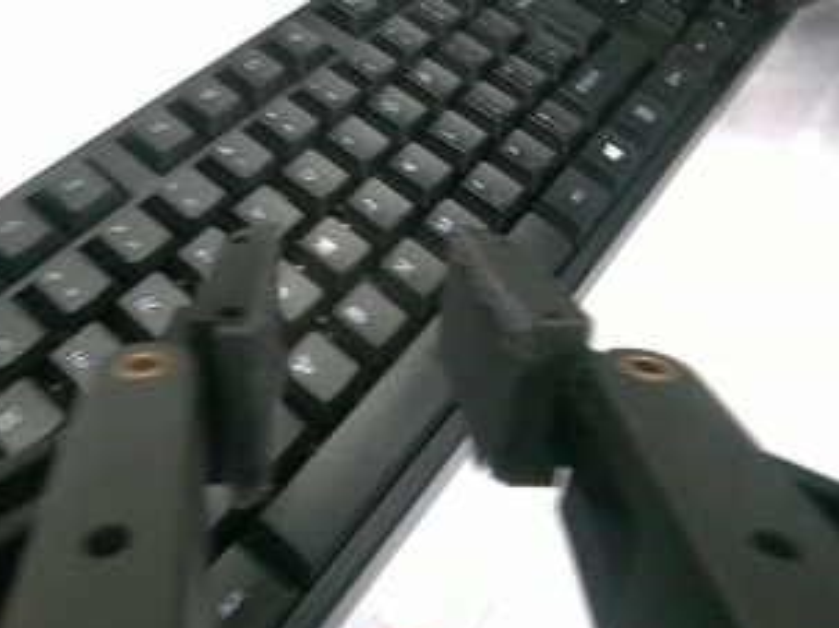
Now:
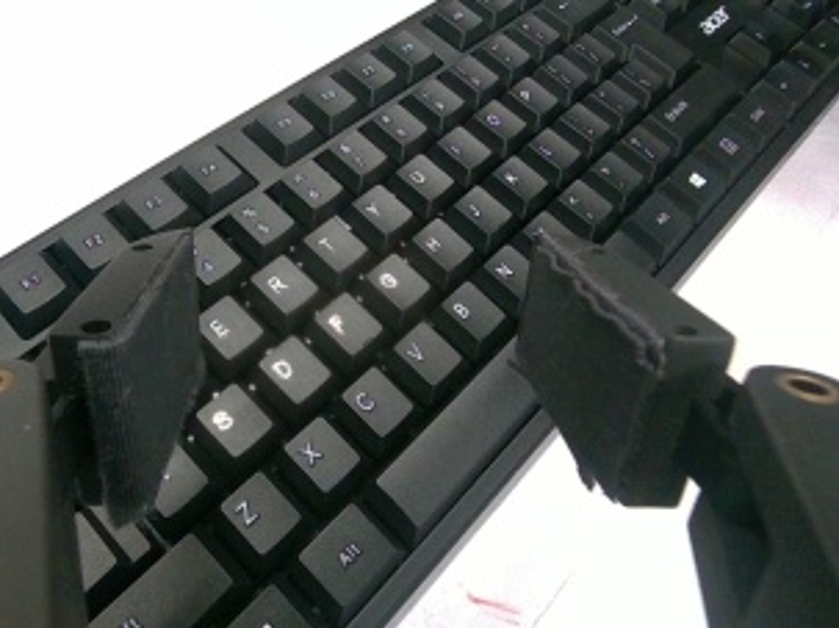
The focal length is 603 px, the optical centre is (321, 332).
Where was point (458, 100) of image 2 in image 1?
[352, 89]
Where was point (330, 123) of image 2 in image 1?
[212, 124]
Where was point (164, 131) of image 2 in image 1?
[42, 149]
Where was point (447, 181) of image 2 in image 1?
[340, 175]
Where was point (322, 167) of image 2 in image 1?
[203, 172]
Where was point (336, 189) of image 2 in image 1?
[217, 195]
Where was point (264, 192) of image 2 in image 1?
[137, 205]
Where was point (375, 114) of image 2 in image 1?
[260, 111]
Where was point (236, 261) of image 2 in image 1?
[106, 283]
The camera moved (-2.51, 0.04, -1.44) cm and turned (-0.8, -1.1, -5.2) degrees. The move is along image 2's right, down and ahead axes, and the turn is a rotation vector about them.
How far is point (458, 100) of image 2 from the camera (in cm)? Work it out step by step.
Match in image 1: (352, 89)
Lens distortion: small
Corrected for the turn = (352, 89) rotated by (0.8, 1.1, 5.2) degrees = (386, 83)
Parallax in x = 386 − 458 = -72 px
Pixels from centre = 386 − 321 = 65 px
Depth = (focal length × move right − pixels from centre × move ahead) / parallax = (603 × (-2.51) − 65 × (-1.44)) / (-72) = (-1513.53 − (-93.6)) / (-72) = -1419.93 / (-72) = 19.7 cm
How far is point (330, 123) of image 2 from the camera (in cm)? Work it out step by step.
Match in image 1: (212, 124)
Lens distortion: small
Corrected for the turn = (212, 124) rotated by (0.8, 1.1, 5.2) degrees = (243, 107)
Parallax in x = 243 − 330 = -87 px
Pixels from centre = 243 − 321 = -78 px
Depth = (focal length × move right − pixels from centre × move ahead) / parallax = (603 × (-2.51) − (-78) × (-1.44)) / (-87) = (-1513.53 − 112.32) / (-87) = -1625.85 / (-87) = 18.7 cm
